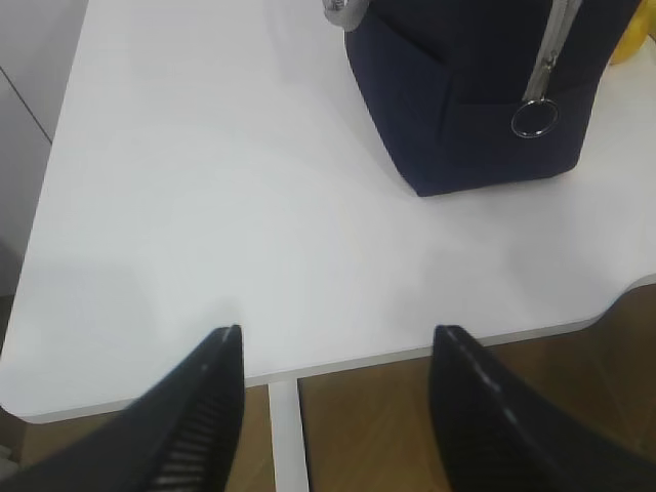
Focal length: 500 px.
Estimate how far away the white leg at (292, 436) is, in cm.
50.0
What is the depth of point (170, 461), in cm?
7.1
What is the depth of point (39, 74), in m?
0.80
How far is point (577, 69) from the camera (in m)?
0.38
